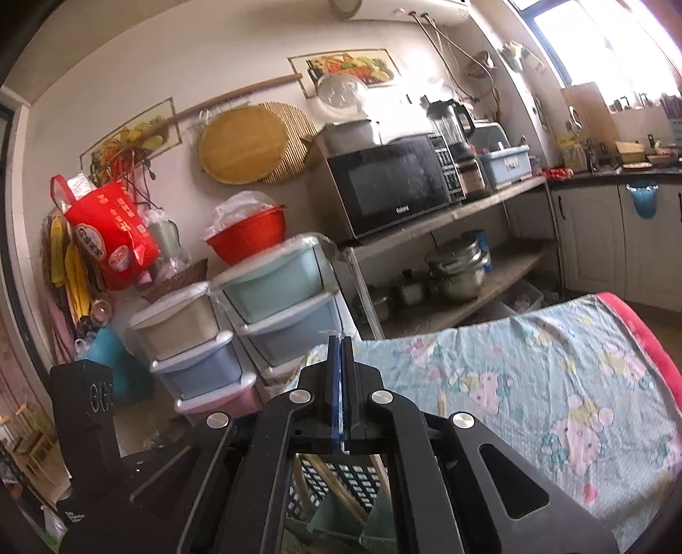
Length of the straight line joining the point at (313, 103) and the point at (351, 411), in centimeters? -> 126.5 cm
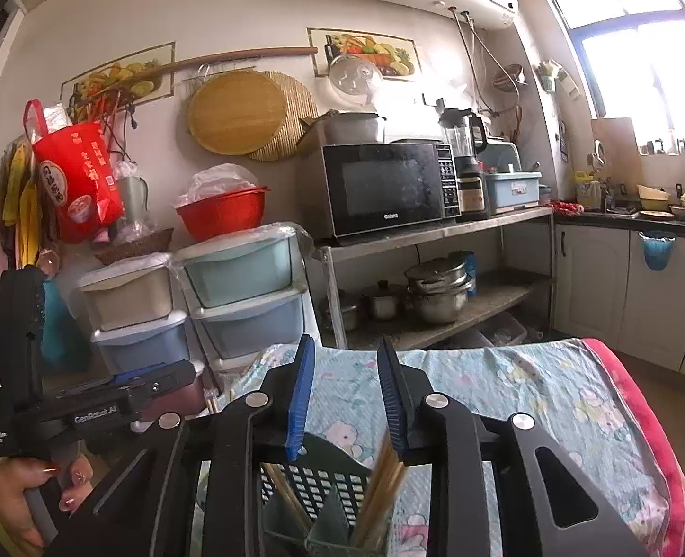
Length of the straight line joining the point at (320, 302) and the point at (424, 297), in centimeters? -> 37.1 cm
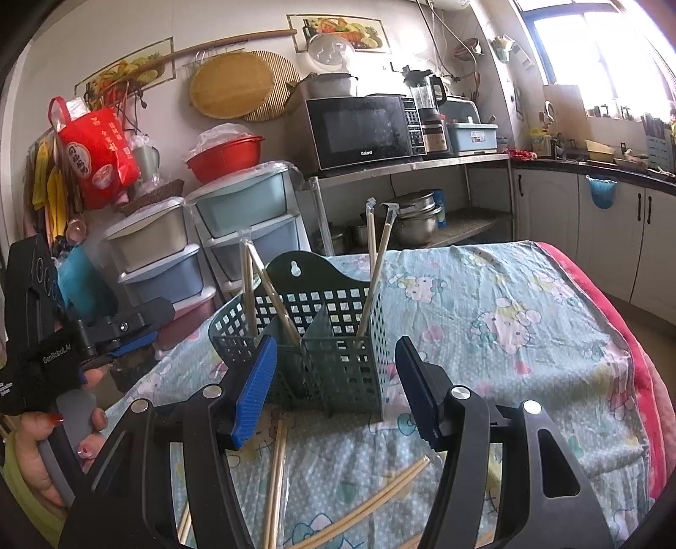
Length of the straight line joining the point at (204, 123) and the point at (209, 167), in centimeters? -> 38.0 cm
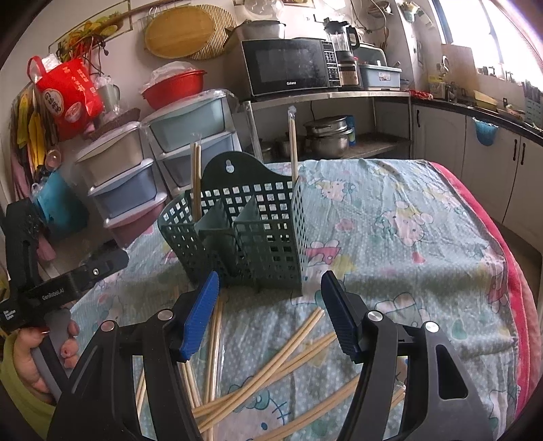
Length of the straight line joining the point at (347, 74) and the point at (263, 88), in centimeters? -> 48.3 cm
